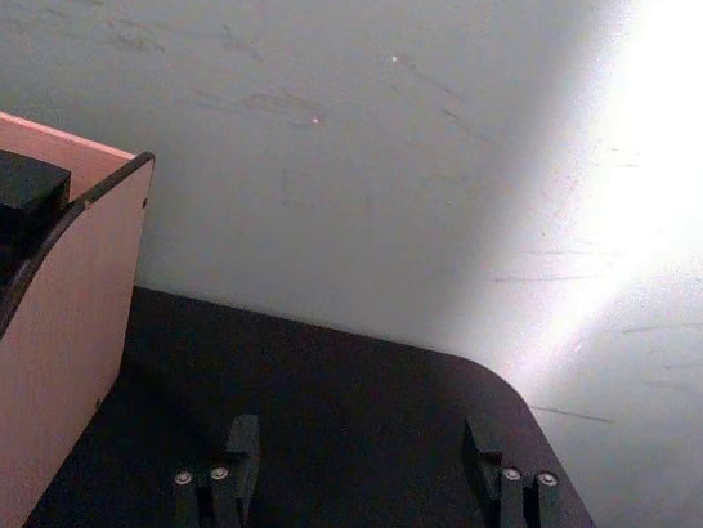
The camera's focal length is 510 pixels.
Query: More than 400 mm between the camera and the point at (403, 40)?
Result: No
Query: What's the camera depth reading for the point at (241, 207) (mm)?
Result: Somewhere near 363 mm.
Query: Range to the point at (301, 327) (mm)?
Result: About 401 mm from the camera.
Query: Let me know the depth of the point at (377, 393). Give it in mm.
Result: Roughly 366 mm from the viewpoint.
